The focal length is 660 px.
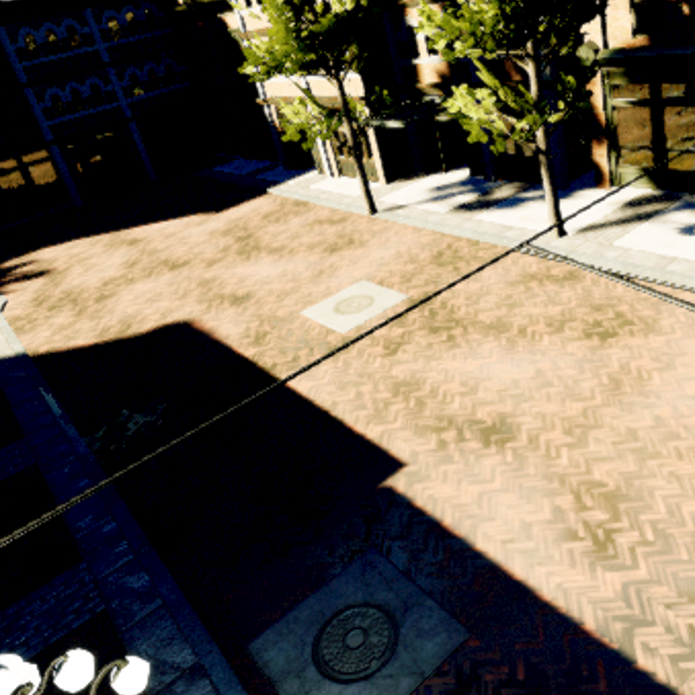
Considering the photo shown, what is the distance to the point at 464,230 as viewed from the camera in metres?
18.7

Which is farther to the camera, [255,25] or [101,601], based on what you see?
[255,25]

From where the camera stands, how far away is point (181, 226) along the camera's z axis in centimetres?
2720

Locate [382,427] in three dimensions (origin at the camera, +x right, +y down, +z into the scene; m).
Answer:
(0.68, 1.39, 11.96)

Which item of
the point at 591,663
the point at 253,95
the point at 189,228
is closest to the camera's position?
the point at 591,663

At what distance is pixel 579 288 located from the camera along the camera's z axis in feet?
47.2

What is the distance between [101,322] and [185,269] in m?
3.48

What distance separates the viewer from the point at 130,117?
34946mm

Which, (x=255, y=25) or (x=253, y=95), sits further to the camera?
(x=253, y=95)

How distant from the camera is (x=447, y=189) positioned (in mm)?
22462

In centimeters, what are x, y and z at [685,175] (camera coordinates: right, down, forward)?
(918, -469, 1662)

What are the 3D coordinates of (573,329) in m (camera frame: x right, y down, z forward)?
(4.65, -0.41, 13.02)

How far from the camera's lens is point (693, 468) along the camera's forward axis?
9092mm

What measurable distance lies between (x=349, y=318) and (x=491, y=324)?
3663 millimetres

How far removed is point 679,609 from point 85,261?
24.1 meters

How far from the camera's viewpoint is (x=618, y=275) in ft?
13.1

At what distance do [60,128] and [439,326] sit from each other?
2736cm

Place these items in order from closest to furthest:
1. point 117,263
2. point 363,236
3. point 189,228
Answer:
point 363,236 → point 117,263 → point 189,228

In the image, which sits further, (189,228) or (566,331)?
(189,228)

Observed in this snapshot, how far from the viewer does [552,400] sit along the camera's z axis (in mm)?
11262

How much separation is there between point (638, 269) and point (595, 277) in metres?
0.96

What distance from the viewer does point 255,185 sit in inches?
1169

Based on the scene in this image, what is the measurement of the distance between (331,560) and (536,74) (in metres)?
11.9
